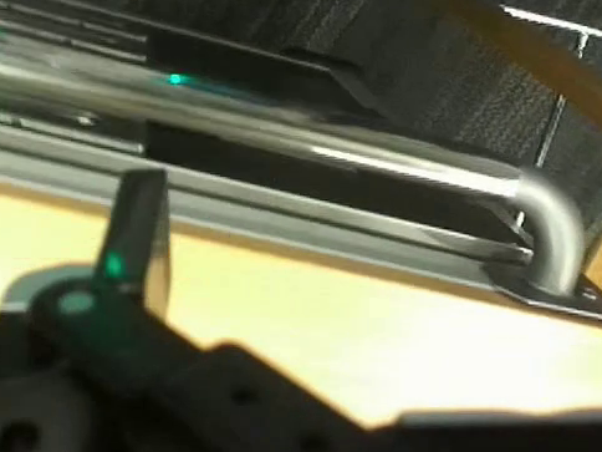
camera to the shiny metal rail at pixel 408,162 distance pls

about 0.448 meters

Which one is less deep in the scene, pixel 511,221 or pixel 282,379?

pixel 282,379

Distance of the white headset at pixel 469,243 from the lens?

I can't spot any white headset.

